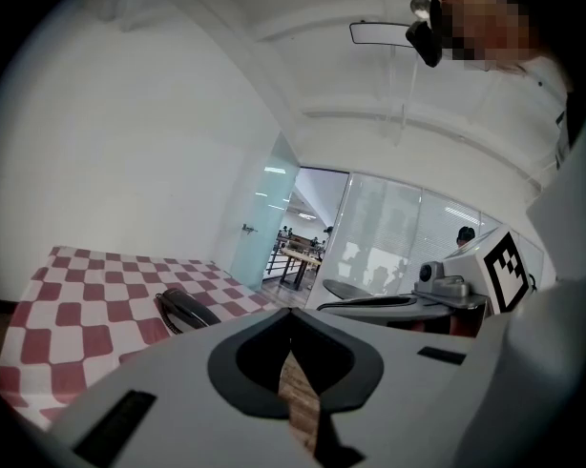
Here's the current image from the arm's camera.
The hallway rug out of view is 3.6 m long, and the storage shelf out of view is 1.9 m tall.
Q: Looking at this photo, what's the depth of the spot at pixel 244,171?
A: Roughly 1.54 metres from the viewpoint.
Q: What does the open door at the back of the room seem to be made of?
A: It seems to be made of glass.
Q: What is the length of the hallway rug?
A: 3.6 m
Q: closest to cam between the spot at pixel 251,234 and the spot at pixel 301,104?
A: Should be the spot at pixel 251,234.
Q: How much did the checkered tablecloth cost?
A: I can't tell its price from the photo.
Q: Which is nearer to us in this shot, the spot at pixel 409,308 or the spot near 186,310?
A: That's the spot at pixel 409,308.
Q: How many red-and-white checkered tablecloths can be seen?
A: There is one checkered tablecloth.
